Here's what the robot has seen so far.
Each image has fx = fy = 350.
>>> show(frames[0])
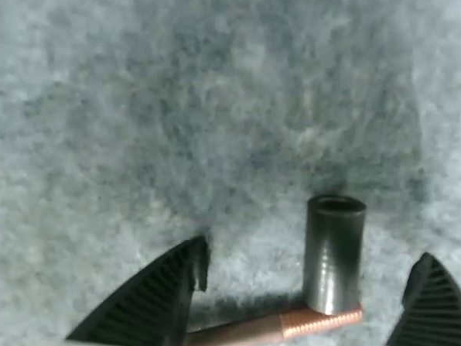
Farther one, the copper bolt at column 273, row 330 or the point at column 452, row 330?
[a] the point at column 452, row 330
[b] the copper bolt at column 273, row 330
b
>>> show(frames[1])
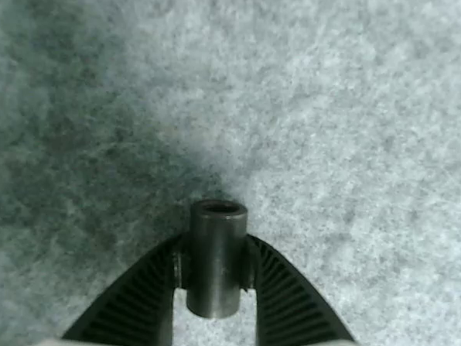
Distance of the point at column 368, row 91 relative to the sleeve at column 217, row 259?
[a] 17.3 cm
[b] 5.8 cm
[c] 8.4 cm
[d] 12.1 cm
c
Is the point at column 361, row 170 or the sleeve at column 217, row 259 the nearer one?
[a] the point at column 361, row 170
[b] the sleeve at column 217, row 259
b
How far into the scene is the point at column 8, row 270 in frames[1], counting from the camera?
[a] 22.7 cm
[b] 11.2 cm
b
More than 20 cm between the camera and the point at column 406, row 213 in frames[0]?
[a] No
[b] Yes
a
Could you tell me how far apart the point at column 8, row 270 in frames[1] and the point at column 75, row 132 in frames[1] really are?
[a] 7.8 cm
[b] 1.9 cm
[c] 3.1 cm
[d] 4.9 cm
d
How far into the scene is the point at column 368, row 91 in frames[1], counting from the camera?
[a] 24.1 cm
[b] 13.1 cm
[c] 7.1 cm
b
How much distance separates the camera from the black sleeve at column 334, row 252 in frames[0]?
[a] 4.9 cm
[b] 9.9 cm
b
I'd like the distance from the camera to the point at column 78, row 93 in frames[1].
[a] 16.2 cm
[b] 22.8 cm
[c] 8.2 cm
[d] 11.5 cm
d
